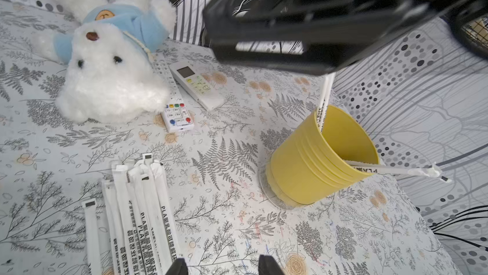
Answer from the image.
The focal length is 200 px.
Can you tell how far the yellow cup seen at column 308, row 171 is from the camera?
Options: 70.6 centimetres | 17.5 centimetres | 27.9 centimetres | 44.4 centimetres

27.9 centimetres

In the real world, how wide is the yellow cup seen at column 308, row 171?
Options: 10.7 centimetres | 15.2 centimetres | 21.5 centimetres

10.7 centimetres

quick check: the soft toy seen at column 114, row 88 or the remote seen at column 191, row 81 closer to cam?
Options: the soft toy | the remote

the soft toy

